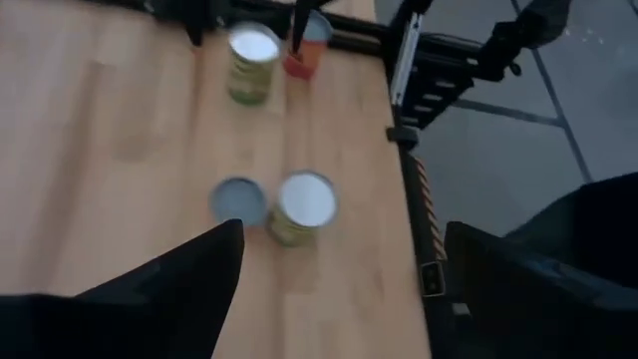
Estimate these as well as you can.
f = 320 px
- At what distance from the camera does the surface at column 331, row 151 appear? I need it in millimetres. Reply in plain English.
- The range from the camera to the surface at column 331, row 151 is 516 millimetres.
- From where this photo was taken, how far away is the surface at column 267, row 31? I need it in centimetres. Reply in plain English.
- From where the picture was taken, the surface at column 267, row 31 is about 44.6 centimetres away.
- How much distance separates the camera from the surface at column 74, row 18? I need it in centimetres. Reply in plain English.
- Relative to the camera, the surface at column 74, row 18 sits at a depth of 47.8 centimetres.
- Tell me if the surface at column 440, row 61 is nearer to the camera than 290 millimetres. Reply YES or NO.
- NO.
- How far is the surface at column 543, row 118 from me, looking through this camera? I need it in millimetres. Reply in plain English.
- Relative to the camera, the surface at column 543, row 118 sits at a depth of 2258 millimetres.
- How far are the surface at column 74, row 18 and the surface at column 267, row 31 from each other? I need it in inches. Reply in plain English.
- In the real scene, the surface at column 74, row 18 and the surface at column 267, row 31 are separated by 11.8 inches, point to point.
